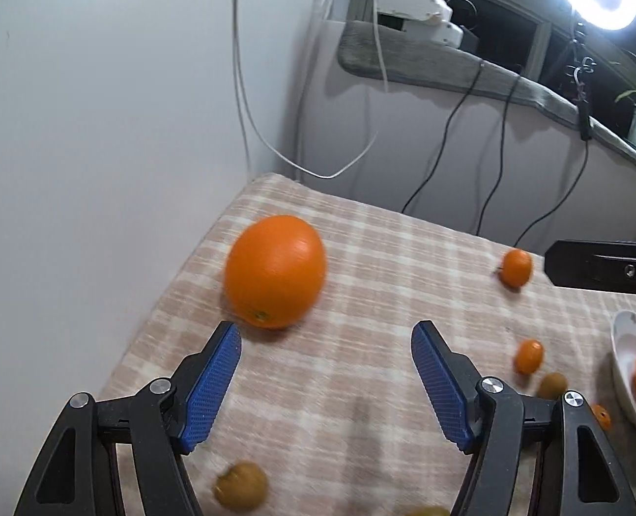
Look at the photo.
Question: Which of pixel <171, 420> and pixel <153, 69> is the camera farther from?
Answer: pixel <153, 69>

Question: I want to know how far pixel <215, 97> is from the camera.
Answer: 19.5 centimetres

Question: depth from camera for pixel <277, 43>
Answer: 26.7 centimetres

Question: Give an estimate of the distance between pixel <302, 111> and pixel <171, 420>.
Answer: 46.8 centimetres

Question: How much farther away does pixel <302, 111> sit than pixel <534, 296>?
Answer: 18.7 centimetres

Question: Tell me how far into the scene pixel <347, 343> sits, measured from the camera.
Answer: 19.8 centimetres

